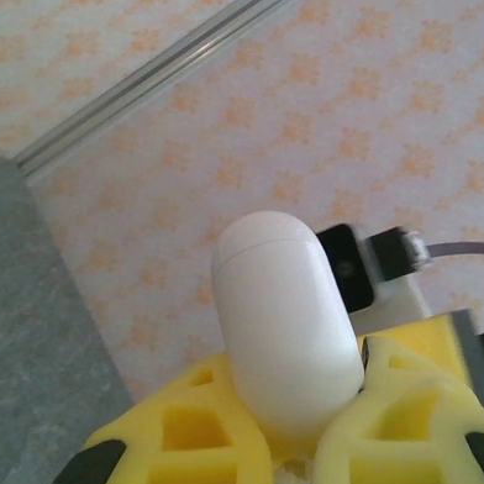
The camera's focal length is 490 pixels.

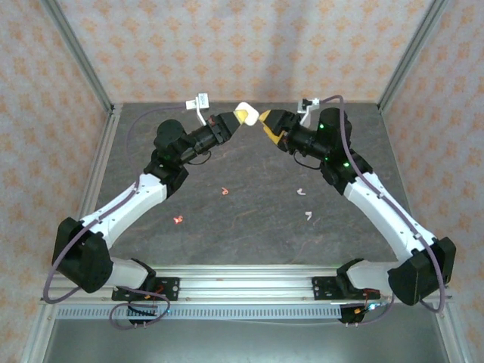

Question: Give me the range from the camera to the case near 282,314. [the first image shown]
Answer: Measured from the camera, the case near 282,314 is 7.3 cm away.

